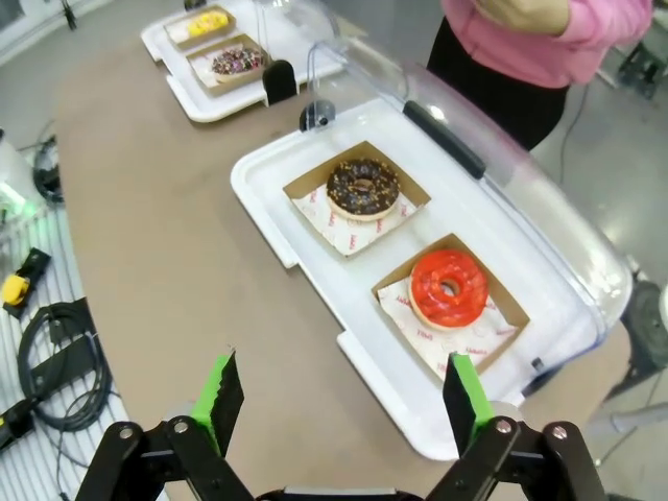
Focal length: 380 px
Smaller in real life: the red-glazed donut at <444, 270> or the box at <335, 229>?
=> red-glazed donut
The red-glazed donut at <444, 270>: which way does the box at <335, 229> have to move to get there, right or left?
=> right
Quick check: is the dark chocolate donut at <362, 187> narrow enough for fingers that open to 0.05 metres? (yes/no)
=> No.
Which vertical direction in the frame gets the red-glazed donut at <444, 270> over to the dark chocolate donut at <362, 187>?
=> up
